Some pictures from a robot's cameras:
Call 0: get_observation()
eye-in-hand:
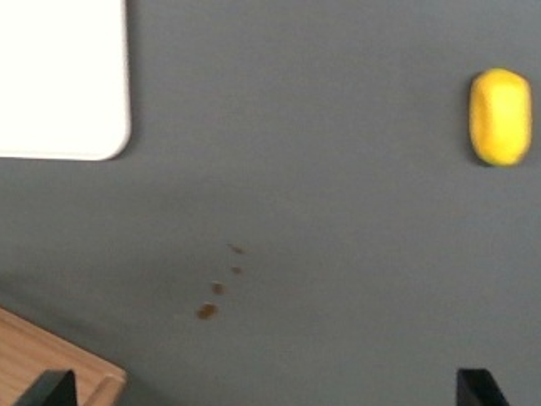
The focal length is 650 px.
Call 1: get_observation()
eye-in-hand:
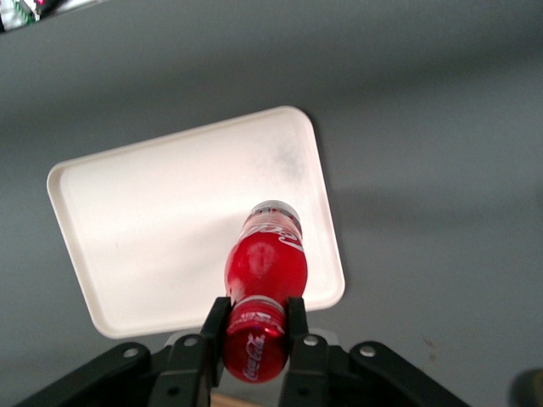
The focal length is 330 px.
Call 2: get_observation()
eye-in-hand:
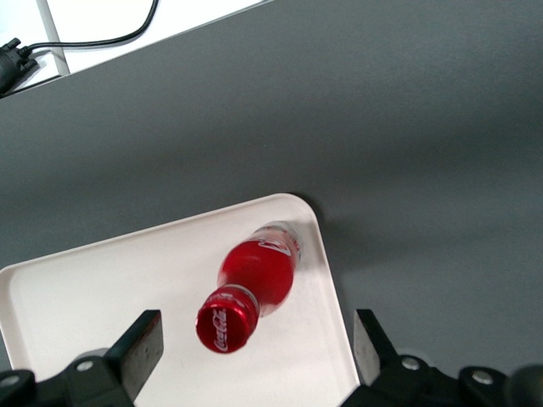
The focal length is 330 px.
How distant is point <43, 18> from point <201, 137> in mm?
Around 236 millimeters.
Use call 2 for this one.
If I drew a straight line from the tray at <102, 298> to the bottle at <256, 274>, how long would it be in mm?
The distance is about 241 millimeters.
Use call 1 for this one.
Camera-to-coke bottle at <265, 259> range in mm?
I'd estimate 174 millimeters.
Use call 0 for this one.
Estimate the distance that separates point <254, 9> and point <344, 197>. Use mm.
Approximately 187 millimeters.
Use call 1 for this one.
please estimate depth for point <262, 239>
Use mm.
Roughly 188 millimeters from the viewpoint.
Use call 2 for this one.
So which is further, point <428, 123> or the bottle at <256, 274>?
Probably point <428, 123>.
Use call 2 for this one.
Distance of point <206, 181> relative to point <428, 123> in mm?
Around 222 millimeters.
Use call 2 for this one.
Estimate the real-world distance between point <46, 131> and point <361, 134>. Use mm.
About 334 millimeters.
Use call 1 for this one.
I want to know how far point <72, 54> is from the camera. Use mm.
About 418 millimeters.
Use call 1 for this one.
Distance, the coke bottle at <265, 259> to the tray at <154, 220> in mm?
About 319 millimeters.
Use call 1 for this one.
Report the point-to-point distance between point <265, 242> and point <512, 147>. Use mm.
Best guess: 358 millimeters.
